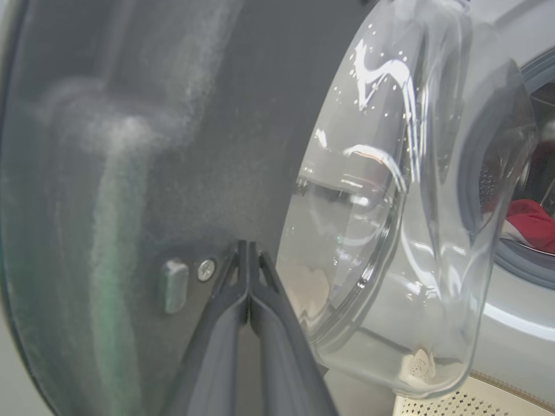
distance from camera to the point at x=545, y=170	584 mm
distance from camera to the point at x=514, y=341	439 mm
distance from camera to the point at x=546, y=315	415 mm
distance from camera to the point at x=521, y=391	419 mm
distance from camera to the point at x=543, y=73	323 mm
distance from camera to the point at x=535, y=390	449 mm
